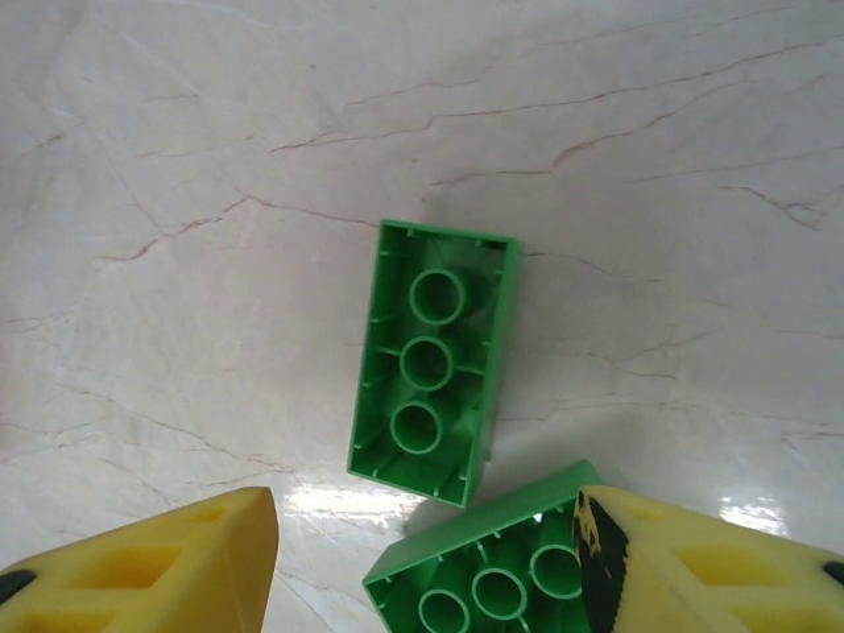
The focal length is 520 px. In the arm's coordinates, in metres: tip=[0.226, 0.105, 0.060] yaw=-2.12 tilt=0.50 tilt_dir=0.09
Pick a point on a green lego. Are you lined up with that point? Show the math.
Green lego: pixel (443, 286)
Going straight down, the gripper lands at: (467, 454)
Error right in the picture ≈ -0.006 m
Error up in the picture ≈ 0.041 m
Picture right, in the arm's axes = (cos(yaw), sin(yaw)) = (cos(-2.12), sin(-2.12)) = (-0.522, -0.853)
Picture up, in the arm's axes = (-sin(yaw), cos(yaw)) = (0.853, -0.522)
Move = error right · picture right + error up · picture up = -0.006 · (-0.522, -0.853) + 0.041 · (0.853, -0.522) = (0.038, -0.016) m
Goal = tip + move = (0.226, 0.105) + (0.038, -0.016) = (0.264, 0.089) m
Distance to move = √(0.038² + (-0.016)²) = 0.041 m
Lined up (within 0.02 m)? 0.041 ≥ 0.02, so no
